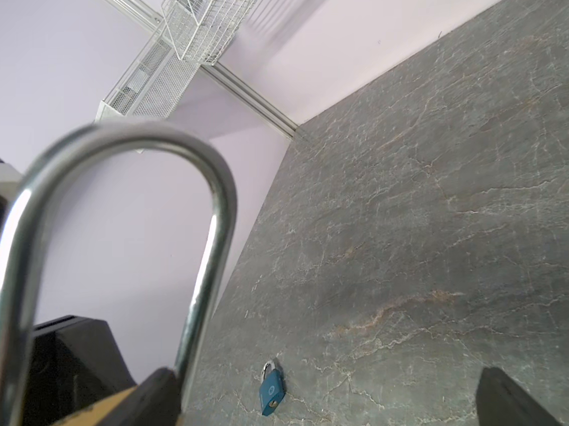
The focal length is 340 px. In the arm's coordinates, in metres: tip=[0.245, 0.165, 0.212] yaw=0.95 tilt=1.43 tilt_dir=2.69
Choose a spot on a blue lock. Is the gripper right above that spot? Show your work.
Blue lock: at (270, 391)
Where the gripper would land: (323, 387)
Gap right in the picture ≈ -0.313 m
Gap up in the picture ≈ 0.144 m
Picture right, in the arm's axes = (cos(yaw), sin(yaw)) = (cos(0.95), sin(0.95)) = (0.582, 0.813)
Picture up, in the arm's axes = (-sin(yaw), cos(yaw)) = (-0.813, 0.582)
Move = gap right × picture right + gap up × picture up = -0.313 × (0.582, 0.813) + 0.144 × (-0.813, 0.582) = (-0.299, -0.171) m
Target = tip + move = (0.245, 0.165) + (-0.299, -0.171) = (-0.054, -0.006) m
Length of the move = √((-0.299)² + (-0.171)²) = 0.344 m
Lined up (within 0.02 m)? 0.344 ≥ 0.02, so no
